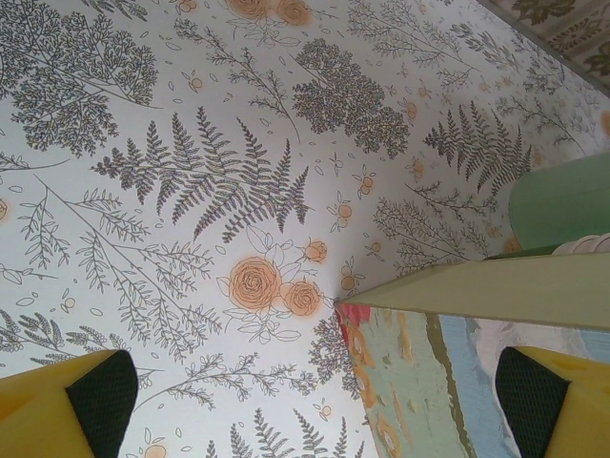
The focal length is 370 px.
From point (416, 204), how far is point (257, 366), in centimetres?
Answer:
20.5 cm
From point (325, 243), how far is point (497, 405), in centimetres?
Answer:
17.5 cm
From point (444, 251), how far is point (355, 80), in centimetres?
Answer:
18.3 cm
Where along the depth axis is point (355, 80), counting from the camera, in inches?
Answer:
13.6 in
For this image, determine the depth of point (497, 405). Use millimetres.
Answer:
168 mm
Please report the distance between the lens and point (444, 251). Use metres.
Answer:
0.360 m
